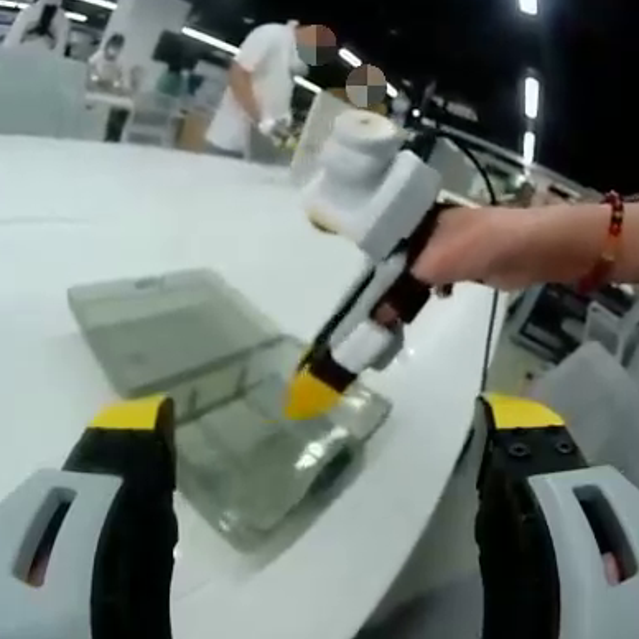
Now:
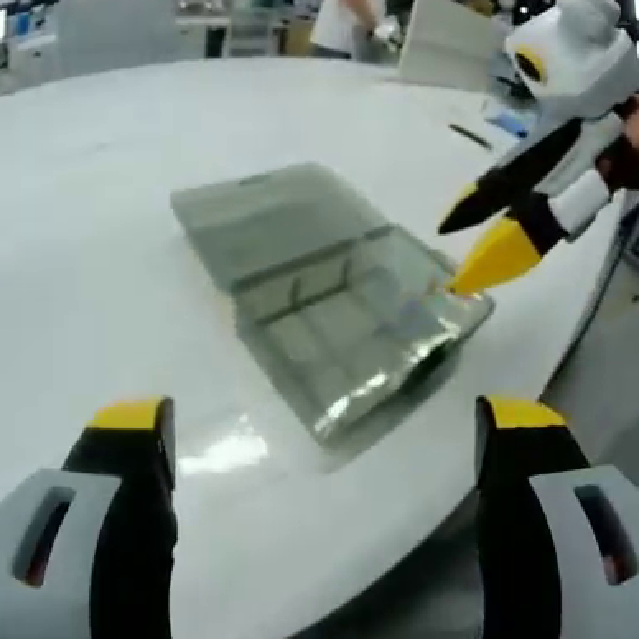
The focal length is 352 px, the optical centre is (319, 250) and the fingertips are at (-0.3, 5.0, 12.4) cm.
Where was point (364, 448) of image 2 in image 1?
[281, 552]
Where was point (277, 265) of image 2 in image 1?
[176, 374]
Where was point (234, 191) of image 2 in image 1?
[131, 293]
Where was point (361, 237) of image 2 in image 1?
[255, 347]
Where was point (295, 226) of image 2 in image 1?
[191, 334]
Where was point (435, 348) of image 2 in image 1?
[340, 449]
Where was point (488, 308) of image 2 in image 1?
[385, 407]
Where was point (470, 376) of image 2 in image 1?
[376, 474]
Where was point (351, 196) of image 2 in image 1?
[243, 306]
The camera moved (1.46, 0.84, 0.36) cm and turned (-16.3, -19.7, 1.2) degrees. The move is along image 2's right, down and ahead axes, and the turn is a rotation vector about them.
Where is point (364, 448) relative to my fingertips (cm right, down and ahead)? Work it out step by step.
Same point in image 1: (281, 552)
Lens distortion: too large to triangulate
Estimated depth ≈ 19.4 cm
Right of the camera ≈ 2.8 cm
Down from the camera ≈ 12.4 cm
From the fingertips = (right, down, depth) − fingertips = (2.8, 12.4, 19.4) − (-0.3, 5.0, 12.4) = (3.1, 7.4, 7.0) cm
Would the fingertips close on that exact spot? no
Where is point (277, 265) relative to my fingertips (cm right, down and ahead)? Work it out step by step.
Same point in image 1: (176, 374)
Lens distortion: too large to triangulate
Estimated depth ≈ 24.6 cm
Right of the camera = (x − centre x) × depth ÷ focal length = (277 − 319) × 24.6 ÷ 352 = -2.9 cm
Down from the camera = (y − centre y) × depth ÷ focal length = (265 − 250) × 24.6 ÷ 352 = 1.0 cm
From the fingertips = (right, down, depth) − fingertips = (-2.9, 1.0, 24.6) − (-0.3, 5.0, 12.4) = (-2.6, -4.0, 12.2) cm
Would the fingertips close on that exact spot? no
